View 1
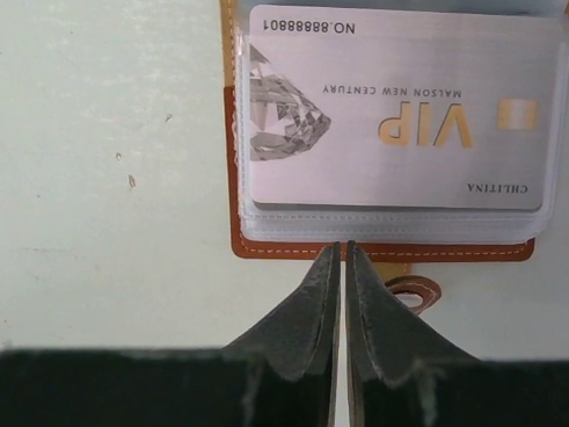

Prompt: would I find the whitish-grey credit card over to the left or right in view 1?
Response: Right.

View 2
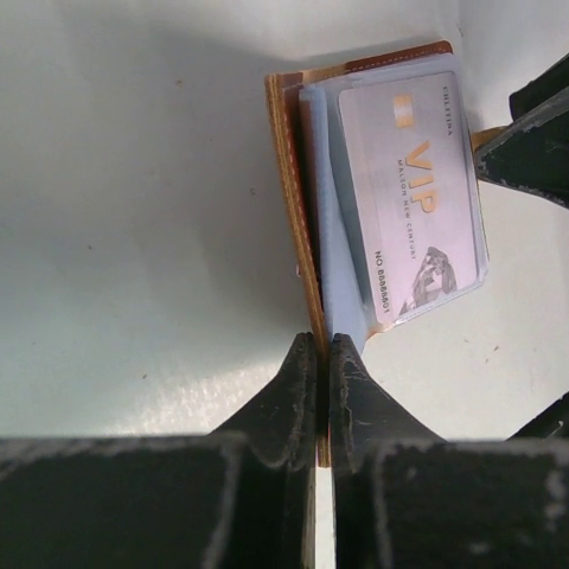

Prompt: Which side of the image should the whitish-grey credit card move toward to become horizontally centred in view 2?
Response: Left.

